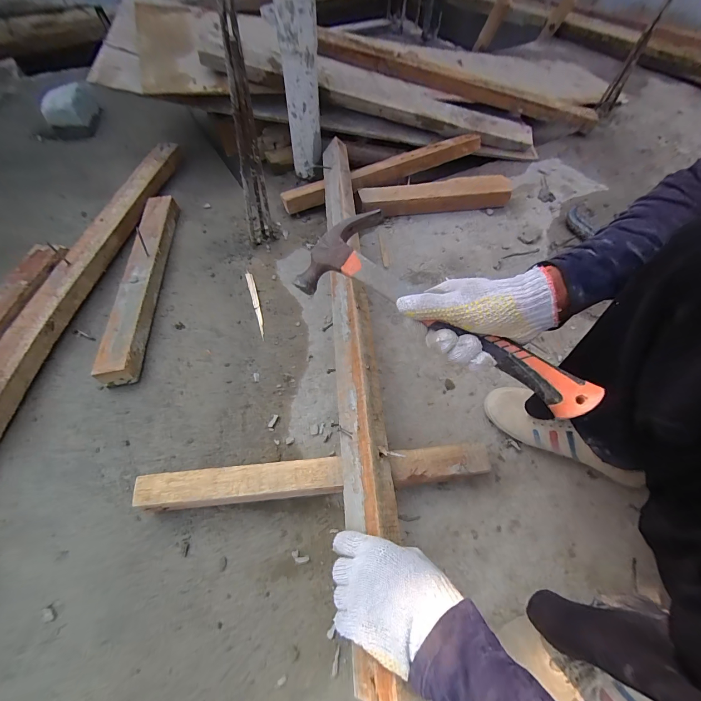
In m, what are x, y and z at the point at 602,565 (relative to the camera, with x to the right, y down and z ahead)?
(0.346, 0.296, 0.436)

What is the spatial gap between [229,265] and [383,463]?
21.76 inches

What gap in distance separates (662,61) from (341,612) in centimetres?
198.7

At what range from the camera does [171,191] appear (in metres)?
0.815

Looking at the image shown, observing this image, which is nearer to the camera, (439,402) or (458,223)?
(439,402)

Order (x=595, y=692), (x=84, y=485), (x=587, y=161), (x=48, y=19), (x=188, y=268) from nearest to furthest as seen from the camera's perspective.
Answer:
(x=595, y=692) → (x=84, y=485) → (x=188, y=268) → (x=587, y=161) → (x=48, y=19)

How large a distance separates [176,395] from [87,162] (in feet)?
2.970

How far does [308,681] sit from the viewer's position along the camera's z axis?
14.39 inches

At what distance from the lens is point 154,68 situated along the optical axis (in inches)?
29.72

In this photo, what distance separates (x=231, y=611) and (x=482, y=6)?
280.3 centimetres

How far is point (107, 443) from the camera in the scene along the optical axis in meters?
0.499

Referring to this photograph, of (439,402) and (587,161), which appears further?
(587,161)

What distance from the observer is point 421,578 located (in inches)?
11.52

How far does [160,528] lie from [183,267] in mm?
514

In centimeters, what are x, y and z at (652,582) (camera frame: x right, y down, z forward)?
(40.4, 30.9, 42.3)

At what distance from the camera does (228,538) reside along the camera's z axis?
43.9 centimetres

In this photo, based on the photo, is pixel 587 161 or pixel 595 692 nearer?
pixel 595 692

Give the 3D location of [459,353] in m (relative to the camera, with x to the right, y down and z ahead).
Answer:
(0.109, 0.003, 0.317)

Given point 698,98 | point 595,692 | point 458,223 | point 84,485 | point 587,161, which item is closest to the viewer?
point 595,692

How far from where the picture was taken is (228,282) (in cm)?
68.5

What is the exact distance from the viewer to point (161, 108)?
0.949 metres

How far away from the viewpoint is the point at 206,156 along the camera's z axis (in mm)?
949

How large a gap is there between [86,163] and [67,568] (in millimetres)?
1086
